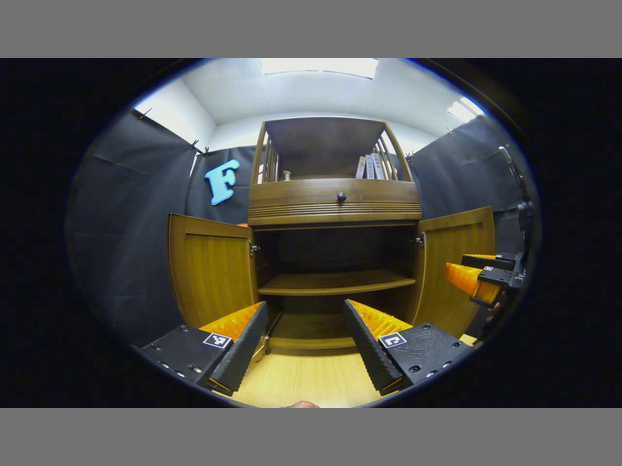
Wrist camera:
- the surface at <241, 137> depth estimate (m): 1.33
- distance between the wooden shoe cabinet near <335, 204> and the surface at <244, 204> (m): 0.62
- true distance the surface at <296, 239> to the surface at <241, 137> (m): 1.58
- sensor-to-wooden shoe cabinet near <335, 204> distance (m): 0.41
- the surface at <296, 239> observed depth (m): 0.74
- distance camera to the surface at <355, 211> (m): 0.40
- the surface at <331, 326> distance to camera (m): 0.55
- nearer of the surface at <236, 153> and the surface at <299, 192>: surface at <299, 192>
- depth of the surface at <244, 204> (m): 0.83
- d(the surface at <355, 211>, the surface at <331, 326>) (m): 0.54
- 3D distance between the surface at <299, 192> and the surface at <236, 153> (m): 0.84
